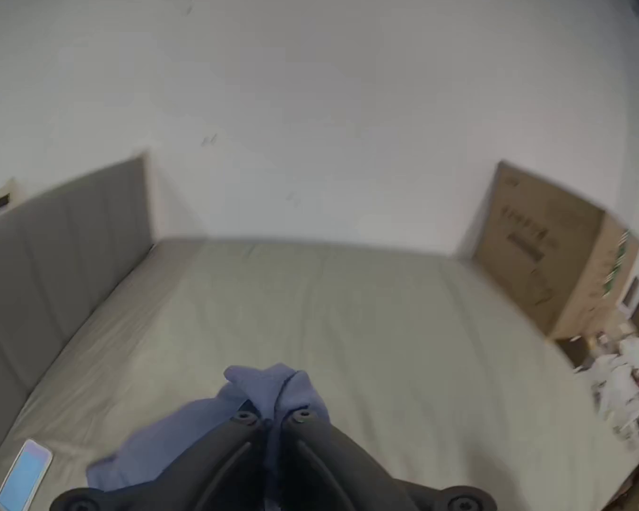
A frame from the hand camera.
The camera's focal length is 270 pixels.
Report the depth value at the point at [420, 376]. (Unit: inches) about 21.7 in
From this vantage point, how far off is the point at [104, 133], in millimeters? about 803 mm
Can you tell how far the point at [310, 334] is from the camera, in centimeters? about 63.7 cm
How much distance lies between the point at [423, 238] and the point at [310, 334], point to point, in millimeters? about 807 mm
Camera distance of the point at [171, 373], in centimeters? about 45.7 cm
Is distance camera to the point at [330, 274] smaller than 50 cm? no
